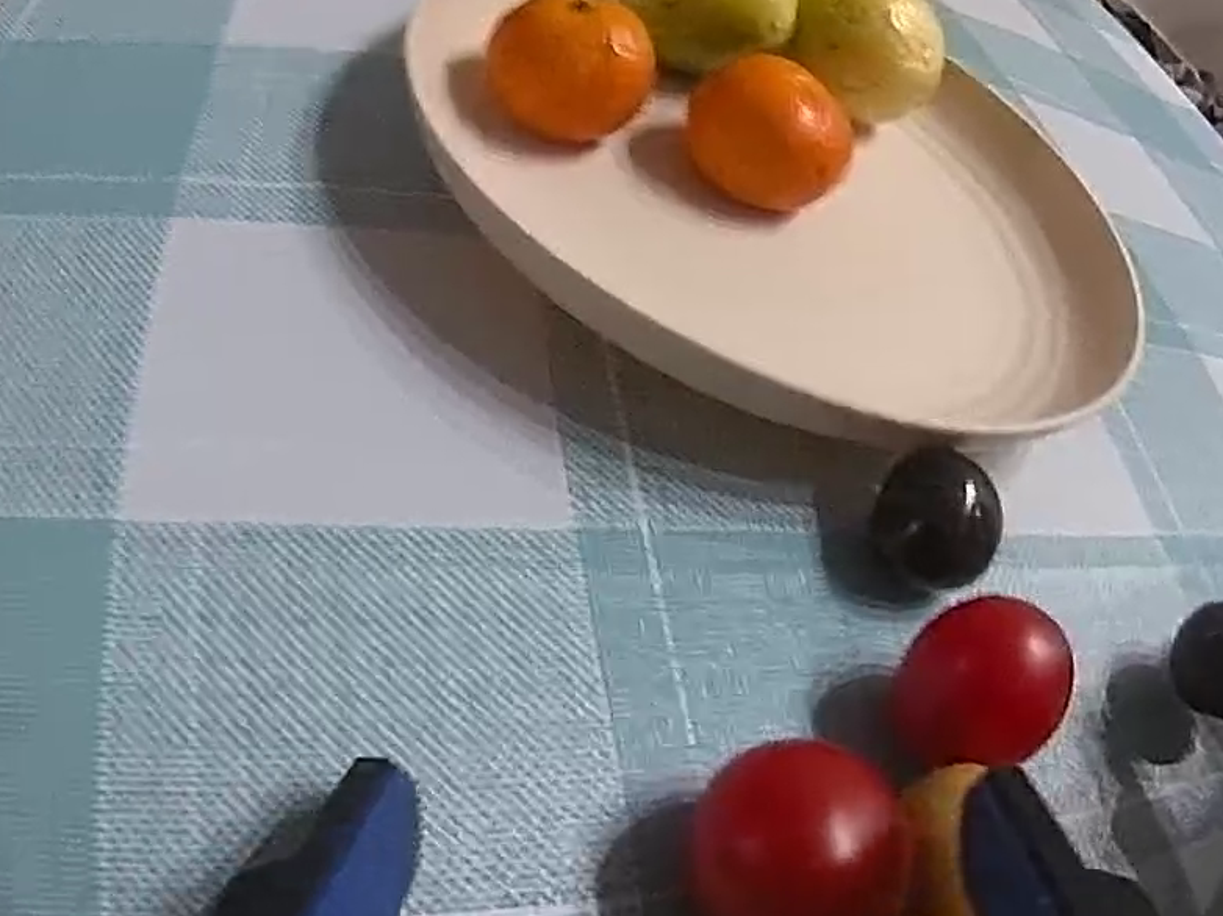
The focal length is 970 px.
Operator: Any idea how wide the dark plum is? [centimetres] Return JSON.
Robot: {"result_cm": 2.5}
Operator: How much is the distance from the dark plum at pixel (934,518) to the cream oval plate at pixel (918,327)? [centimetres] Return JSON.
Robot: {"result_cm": 7.6}
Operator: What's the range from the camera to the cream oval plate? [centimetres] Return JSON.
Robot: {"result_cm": 22.6}
